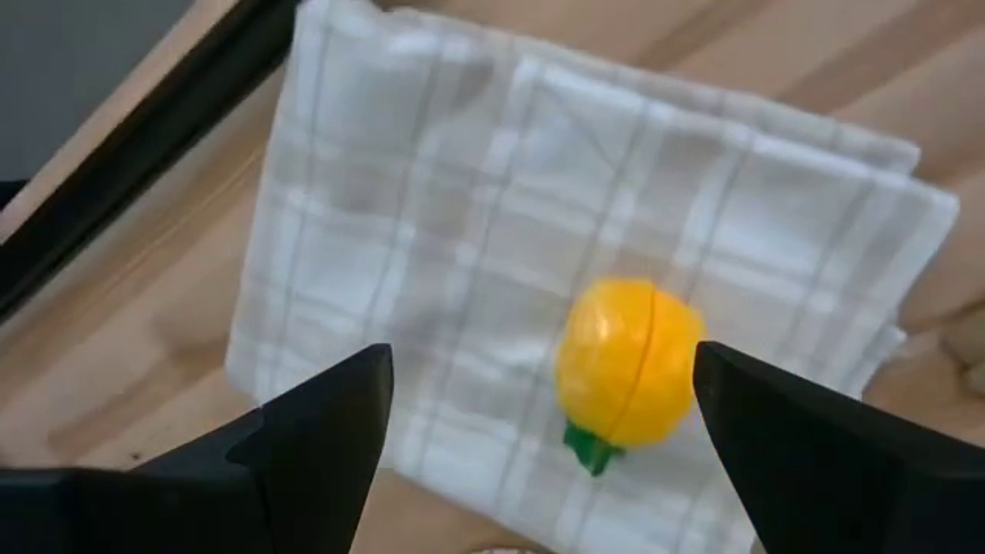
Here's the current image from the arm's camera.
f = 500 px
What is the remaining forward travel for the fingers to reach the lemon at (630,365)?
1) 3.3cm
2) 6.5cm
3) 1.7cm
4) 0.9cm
1)
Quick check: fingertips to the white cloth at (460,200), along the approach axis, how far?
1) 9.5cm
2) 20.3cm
1)
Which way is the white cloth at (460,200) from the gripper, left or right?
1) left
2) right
1)
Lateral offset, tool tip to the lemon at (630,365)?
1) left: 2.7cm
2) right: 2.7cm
2)
